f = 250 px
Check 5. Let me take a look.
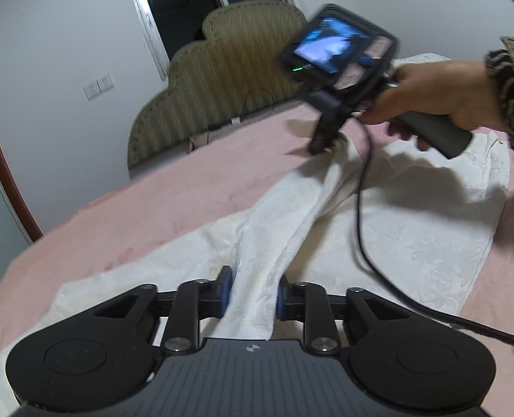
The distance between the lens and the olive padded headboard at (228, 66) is 1.33 meters.
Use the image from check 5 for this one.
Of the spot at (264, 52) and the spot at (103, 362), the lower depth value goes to the spot at (103, 362).
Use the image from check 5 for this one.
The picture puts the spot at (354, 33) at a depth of 0.19 meters.
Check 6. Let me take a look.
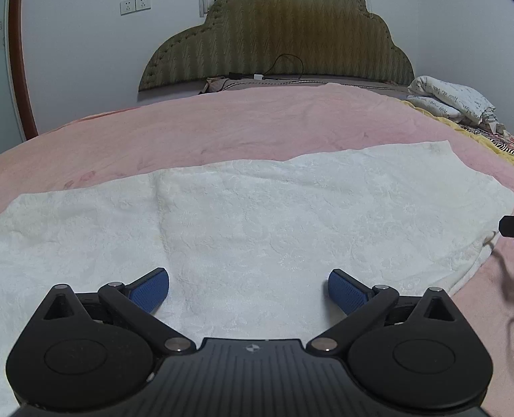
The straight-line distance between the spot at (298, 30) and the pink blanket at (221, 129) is 1.30 meters.
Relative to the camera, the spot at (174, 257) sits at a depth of 0.15 meters.
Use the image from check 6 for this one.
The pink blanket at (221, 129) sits 0.39 meters from the camera.
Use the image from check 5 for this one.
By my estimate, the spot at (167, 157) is 1.37 meters from the camera.
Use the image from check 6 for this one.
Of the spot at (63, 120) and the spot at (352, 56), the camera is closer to the spot at (63, 120).
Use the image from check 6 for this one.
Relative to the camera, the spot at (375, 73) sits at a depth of 1.51 meters.
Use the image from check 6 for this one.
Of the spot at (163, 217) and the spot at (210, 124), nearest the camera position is the spot at (163, 217).
